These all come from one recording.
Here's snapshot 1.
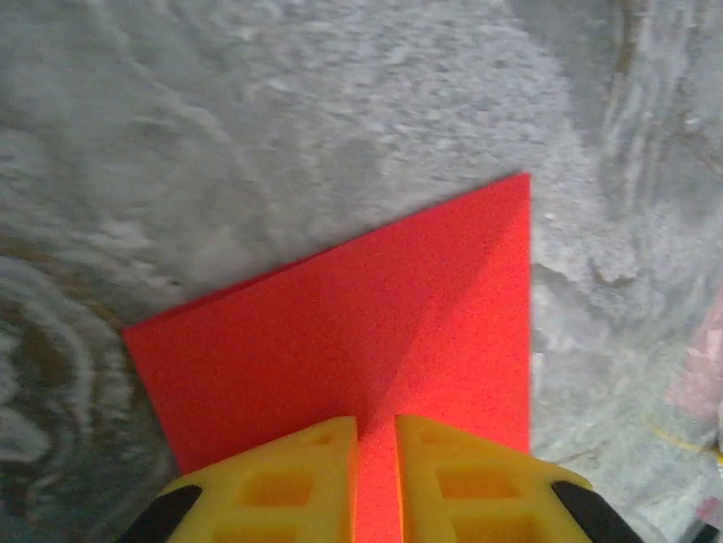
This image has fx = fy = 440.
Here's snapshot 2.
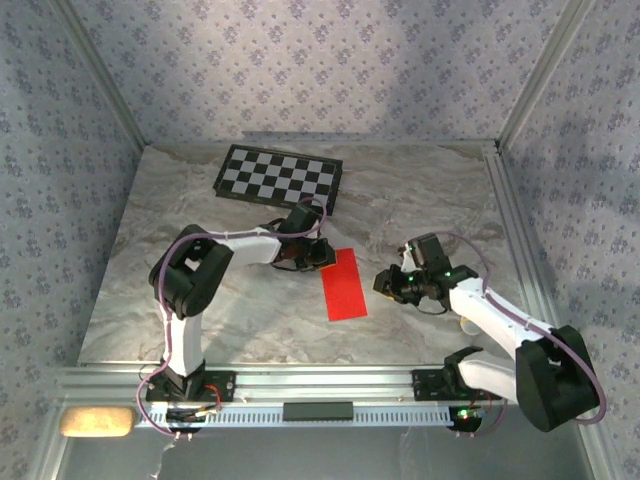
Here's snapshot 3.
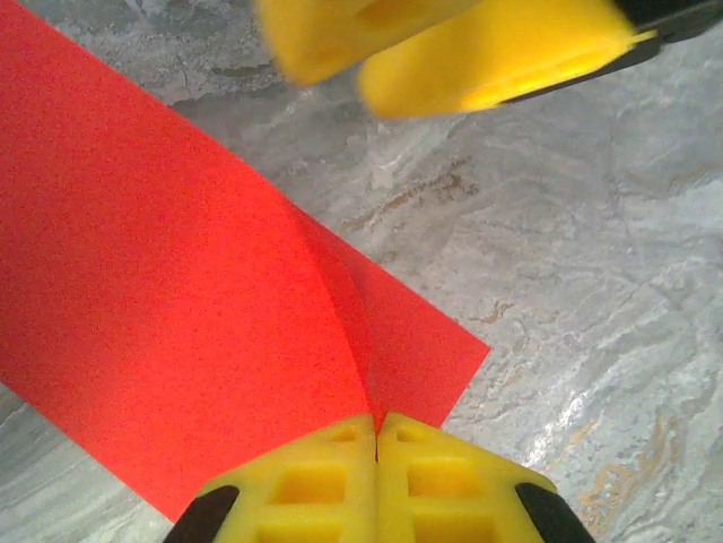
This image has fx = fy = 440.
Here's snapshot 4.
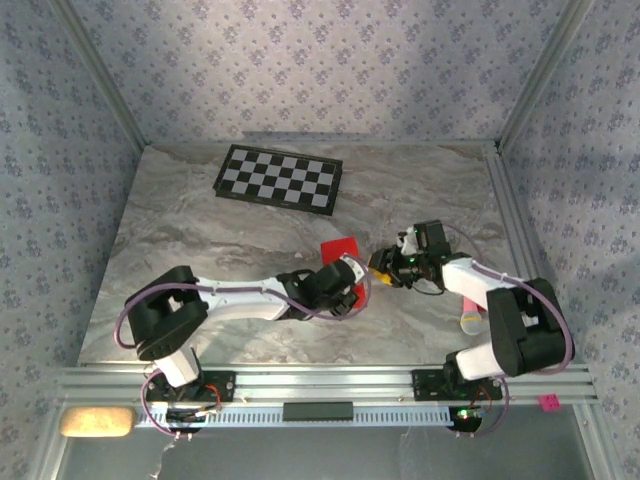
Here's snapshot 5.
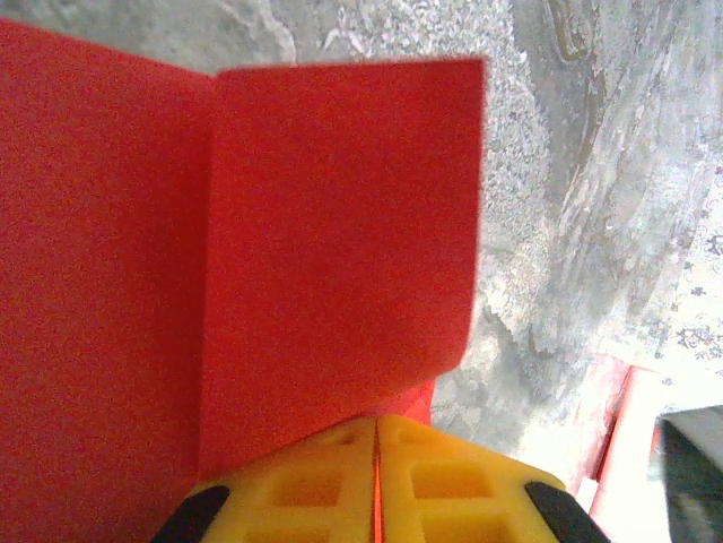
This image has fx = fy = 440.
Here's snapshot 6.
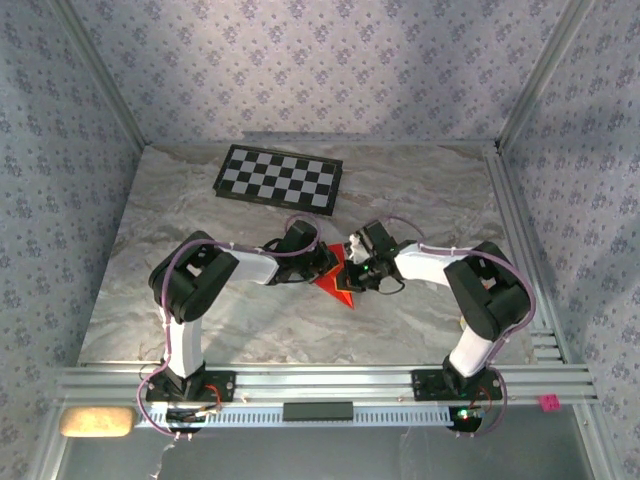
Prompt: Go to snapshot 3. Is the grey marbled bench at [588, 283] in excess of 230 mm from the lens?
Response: No

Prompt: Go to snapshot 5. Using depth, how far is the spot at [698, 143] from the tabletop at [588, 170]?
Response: Roughly 238 mm

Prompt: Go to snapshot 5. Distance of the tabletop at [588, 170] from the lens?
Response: Roughly 157 mm

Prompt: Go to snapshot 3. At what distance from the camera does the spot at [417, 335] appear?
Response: Roughly 145 mm

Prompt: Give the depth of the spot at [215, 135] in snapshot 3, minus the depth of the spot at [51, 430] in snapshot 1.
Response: 96 mm

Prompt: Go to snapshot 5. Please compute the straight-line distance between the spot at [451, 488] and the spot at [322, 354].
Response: Roughly 29 mm

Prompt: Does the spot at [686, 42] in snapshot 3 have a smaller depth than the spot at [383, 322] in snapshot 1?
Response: No

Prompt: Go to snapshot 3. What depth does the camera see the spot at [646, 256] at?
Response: Roughly 159 mm

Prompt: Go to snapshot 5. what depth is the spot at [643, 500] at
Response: Roughly 328 mm

